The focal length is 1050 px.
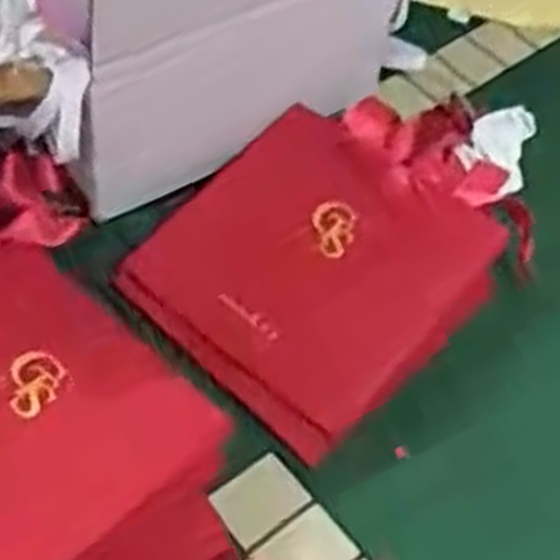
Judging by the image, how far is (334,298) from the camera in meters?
0.525

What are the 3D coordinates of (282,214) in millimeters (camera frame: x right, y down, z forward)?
(1, -35, 549)

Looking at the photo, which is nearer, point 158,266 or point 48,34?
point 48,34

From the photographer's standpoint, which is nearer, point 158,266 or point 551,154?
point 158,266

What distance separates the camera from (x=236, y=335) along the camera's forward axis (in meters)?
0.520

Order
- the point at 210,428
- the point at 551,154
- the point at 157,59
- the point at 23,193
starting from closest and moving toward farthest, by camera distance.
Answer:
the point at 210,428 < the point at 157,59 < the point at 23,193 < the point at 551,154

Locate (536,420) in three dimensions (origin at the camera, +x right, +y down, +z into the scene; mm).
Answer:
(132, 72, 565)

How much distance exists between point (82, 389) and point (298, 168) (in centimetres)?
18.1

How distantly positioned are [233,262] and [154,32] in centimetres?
12.5

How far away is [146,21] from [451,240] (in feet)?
0.609

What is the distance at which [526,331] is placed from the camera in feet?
1.861

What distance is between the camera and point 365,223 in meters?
0.542

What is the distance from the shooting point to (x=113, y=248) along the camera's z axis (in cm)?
54.5

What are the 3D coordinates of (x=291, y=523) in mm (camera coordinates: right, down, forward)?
(5, 106, 478)

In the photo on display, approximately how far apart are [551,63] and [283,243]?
0.817 ft

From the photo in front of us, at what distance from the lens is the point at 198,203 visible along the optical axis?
1.828 feet

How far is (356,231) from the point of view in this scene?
54.0 cm

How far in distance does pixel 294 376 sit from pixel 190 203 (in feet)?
0.374

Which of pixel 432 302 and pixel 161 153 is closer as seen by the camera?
pixel 432 302

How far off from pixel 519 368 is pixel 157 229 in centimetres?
20.3

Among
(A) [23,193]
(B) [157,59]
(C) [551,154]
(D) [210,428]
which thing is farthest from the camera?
(C) [551,154]

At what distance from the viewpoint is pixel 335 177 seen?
0.554 m

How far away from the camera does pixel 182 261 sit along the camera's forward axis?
0.537 metres
